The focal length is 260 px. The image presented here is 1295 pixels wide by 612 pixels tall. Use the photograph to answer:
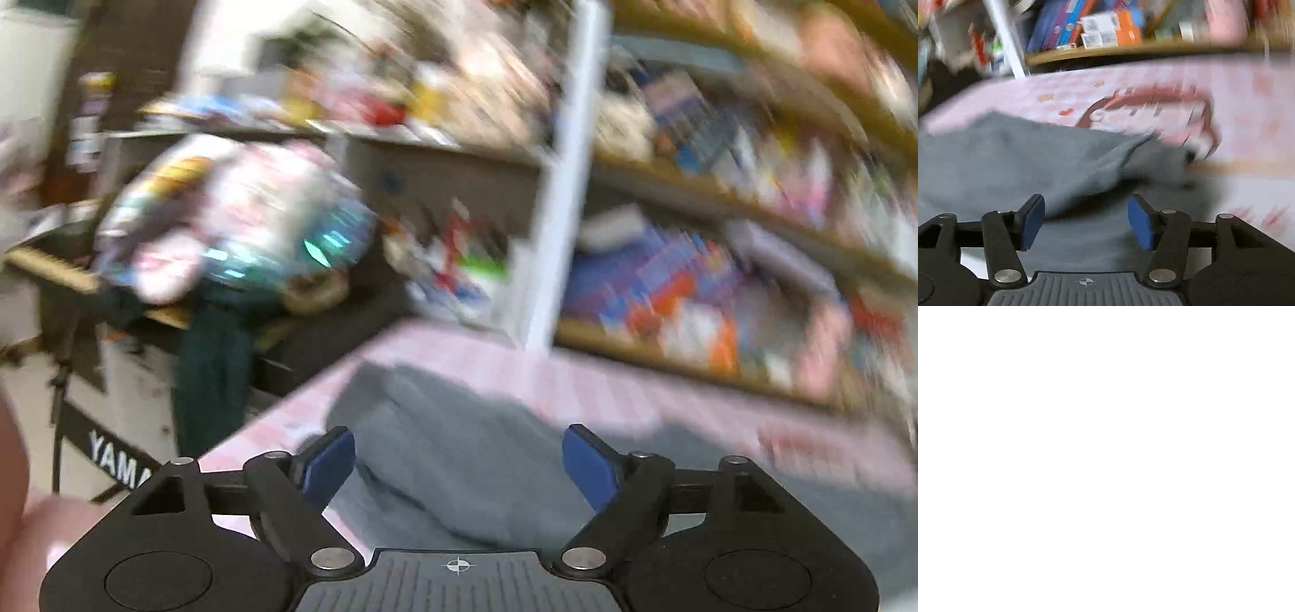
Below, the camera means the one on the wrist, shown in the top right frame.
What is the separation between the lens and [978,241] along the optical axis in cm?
8.3

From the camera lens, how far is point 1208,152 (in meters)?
0.272

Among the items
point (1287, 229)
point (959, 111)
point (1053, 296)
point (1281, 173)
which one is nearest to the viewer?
point (1053, 296)

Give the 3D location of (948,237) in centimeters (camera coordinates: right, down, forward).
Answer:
(-4.9, 2.8, 6.9)

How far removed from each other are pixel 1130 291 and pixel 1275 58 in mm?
565

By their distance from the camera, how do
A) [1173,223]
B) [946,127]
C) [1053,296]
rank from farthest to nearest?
[946,127] → [1173,223] → [1053,296]

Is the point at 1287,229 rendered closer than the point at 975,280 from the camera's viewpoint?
No

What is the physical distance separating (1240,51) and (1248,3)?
11.3cm

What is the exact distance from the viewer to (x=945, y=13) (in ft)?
2.537

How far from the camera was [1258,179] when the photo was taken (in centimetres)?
22.3

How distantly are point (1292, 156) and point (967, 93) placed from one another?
0.771 meters

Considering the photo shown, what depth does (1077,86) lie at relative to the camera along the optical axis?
1.664 ft

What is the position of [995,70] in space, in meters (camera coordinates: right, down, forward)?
(-0.369, -0.275, 0.795)

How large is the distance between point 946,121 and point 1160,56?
51.8 cm

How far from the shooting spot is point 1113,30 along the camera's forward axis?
55.4 cm

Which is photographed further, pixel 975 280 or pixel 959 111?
pixel 959 111

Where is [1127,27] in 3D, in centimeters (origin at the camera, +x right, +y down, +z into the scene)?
(5.2, -27.9, 53.9)

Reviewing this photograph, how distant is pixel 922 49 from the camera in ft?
2.096

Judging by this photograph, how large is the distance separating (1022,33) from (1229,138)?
0.634 m

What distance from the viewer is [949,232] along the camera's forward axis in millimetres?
72

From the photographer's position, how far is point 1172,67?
1.603 ft

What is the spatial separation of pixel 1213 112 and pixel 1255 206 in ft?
0.549
